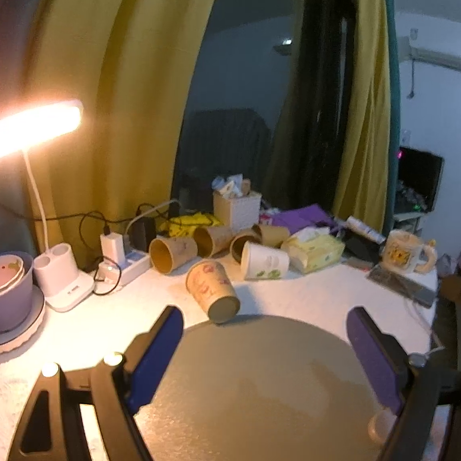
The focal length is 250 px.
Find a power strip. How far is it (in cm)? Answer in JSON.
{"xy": [125, 266], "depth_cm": 41.9}
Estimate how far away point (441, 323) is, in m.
1.317
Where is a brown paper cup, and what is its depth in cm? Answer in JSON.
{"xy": [212, 290], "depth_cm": 34.6}
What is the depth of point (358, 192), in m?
1.172
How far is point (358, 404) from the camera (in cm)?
24.4
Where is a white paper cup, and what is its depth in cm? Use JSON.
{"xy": [265, 260], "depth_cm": 46.0}
